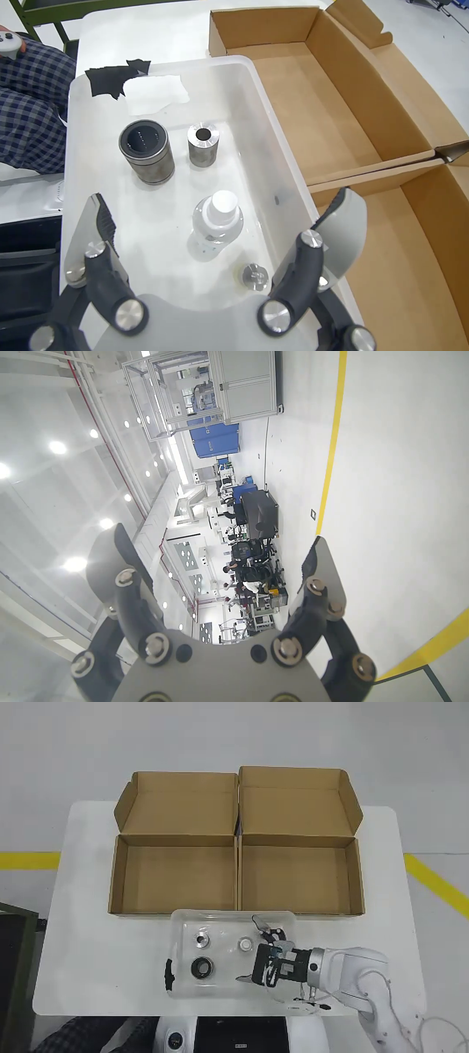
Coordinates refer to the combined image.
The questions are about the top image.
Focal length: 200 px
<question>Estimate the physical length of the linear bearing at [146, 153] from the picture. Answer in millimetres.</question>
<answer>roughly 79mm</answer>
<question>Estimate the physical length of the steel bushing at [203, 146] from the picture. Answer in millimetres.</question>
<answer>roughly 56mm</answer>
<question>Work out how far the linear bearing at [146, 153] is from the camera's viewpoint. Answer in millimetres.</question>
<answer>roughly 200mm</answer>
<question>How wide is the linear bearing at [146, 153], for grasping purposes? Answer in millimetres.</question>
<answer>roughly 48mm</answer>
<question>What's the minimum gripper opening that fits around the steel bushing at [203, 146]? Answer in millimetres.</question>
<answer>roughly 35mm</answer>
